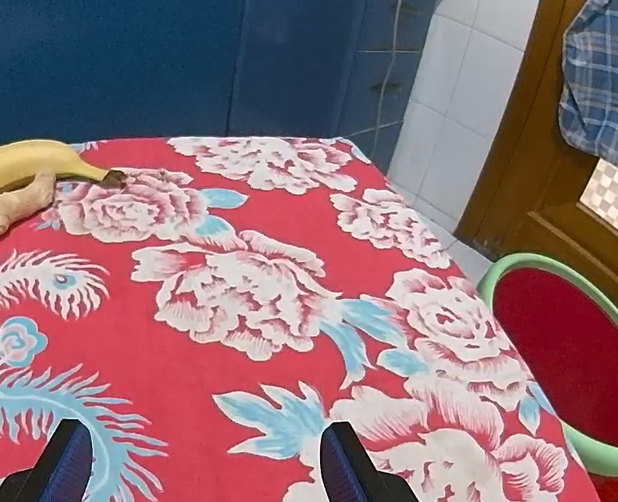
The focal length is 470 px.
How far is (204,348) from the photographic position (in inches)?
10.12

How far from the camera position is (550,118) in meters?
1.156

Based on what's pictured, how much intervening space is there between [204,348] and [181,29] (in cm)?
57.4

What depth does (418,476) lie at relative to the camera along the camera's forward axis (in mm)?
224

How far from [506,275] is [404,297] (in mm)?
166

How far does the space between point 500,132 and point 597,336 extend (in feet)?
3.105

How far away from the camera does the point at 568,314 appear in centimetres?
47.8

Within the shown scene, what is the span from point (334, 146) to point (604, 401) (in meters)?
0.427

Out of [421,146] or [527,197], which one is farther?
[421,146]

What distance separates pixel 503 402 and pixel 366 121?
1.089m

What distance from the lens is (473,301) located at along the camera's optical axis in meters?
0.353

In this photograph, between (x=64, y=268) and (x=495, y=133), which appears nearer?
(x=64, y=268)

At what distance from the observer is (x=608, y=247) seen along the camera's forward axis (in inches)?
46.26

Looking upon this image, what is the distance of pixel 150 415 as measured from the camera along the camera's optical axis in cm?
21.5

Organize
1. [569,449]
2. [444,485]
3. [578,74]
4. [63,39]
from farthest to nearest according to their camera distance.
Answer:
1. [578,74]
2. [63,39]
3. [569,449]
4. [444,485]

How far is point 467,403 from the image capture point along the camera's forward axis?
0.272 metres

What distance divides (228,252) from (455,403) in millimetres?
185

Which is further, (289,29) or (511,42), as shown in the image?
(511,42)

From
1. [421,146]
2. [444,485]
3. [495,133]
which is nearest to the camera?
[444,485]

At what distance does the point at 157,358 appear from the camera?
244 millimetres

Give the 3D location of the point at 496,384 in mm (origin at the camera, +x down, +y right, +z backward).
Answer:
(84, 130, -290)

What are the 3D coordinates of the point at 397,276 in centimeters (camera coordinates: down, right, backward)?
(1.8, 6.8, -35.3)

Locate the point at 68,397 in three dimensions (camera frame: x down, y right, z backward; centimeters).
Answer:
(7.5, -12.2, -20.9)
